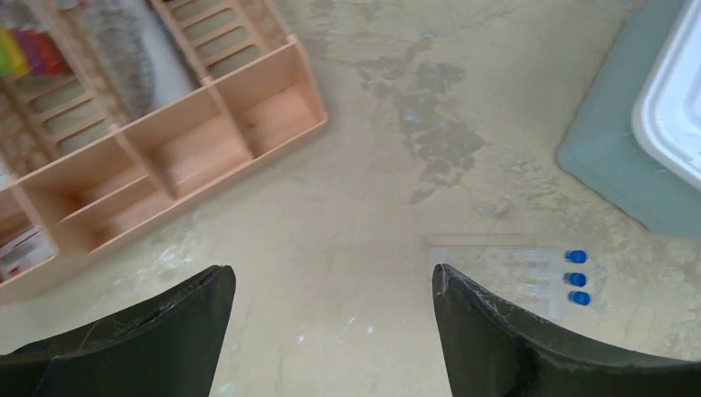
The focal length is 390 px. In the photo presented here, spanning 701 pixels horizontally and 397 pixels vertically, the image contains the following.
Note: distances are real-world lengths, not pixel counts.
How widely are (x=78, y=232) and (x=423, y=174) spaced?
33.5 cm

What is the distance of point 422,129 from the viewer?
0.438m

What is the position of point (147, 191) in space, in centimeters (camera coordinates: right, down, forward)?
(-18.7, -0.7, 35.7)

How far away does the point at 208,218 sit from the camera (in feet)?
1.270

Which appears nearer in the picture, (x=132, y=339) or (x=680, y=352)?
(x=132, y=339)

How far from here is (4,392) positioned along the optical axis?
5.0 centimetres

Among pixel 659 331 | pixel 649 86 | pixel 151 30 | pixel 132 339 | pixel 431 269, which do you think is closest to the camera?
pixel 132 339

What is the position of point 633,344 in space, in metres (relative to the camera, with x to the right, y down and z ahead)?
(0.333, 0.171, 0.446)

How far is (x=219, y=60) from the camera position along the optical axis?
40.7cm

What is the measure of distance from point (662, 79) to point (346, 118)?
28.5 cm

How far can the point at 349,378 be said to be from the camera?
1.272 feet

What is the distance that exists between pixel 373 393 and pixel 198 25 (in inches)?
16.63

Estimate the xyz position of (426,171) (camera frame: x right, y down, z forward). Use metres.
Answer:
(0.084, -0.030, 0.432)

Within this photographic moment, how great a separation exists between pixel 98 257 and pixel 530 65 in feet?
1.682

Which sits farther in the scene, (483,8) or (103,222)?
(483,8)

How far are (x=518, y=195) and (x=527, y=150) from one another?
0.184ft

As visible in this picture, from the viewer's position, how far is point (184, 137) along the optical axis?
367 mm

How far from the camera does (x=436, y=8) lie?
18.21 inches

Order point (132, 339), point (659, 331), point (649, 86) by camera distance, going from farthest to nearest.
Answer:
point (659, 331) > point (649, 86) > point (132, 339)

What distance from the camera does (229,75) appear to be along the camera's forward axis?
31.9 cm

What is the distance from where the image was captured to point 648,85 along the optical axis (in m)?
0.326

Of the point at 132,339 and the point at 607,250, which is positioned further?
the point at 607,250

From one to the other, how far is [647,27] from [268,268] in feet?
1.611
